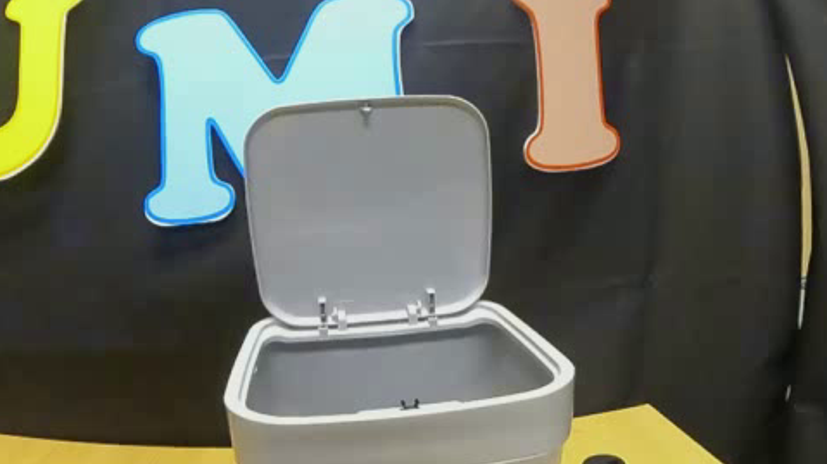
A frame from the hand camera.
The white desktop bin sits 46.1 centimeters from the camera.
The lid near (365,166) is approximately 19.2 centimeters in width.
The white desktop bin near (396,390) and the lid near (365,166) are 21.8 centimeters apart.
